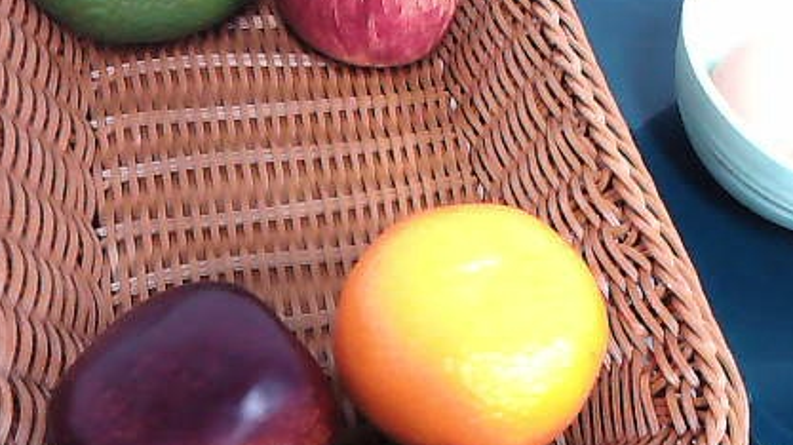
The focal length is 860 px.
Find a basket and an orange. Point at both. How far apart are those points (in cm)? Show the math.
Basket: at (94, 177), depth: about 28.7 cm
Orange: at (470, 331), depth: about 22.0 cm
Gap across the image: about 13.8 cm
Depth gap = 28.7 - 22.0 = 6.7 cm
Straight-line distance = sqrt(gap across the image^2 + depth gap^2) = sqrt(13.8^2 + 6.7^2) = 15.3 cm
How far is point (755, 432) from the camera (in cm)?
29.8
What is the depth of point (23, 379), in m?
0.22
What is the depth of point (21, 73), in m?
0.27
